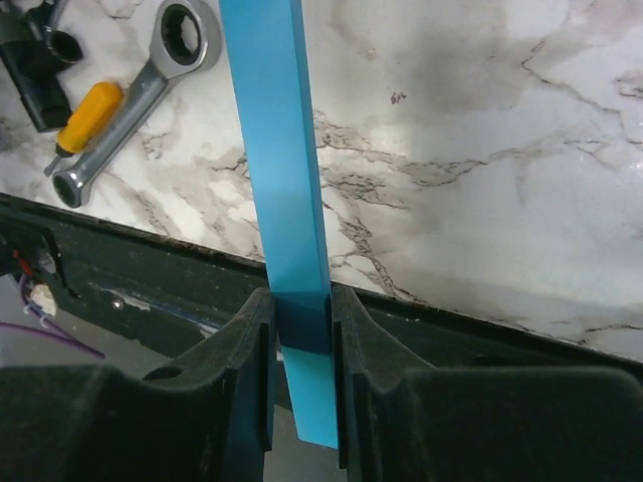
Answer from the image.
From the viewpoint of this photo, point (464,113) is 164 mm away.
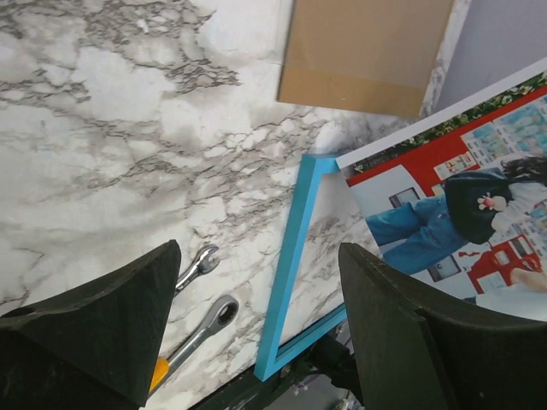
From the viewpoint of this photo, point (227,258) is 355 mm away.
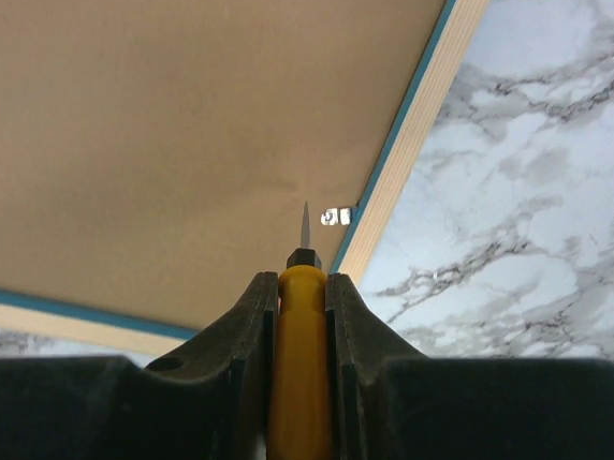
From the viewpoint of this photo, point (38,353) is 248 mm away.
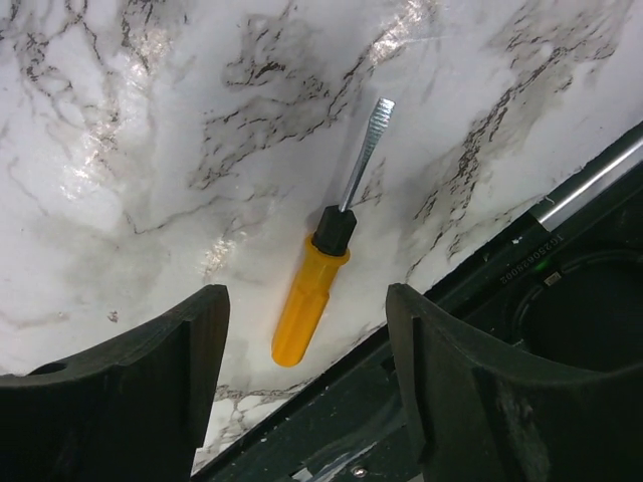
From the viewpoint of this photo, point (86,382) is 62 mm away.
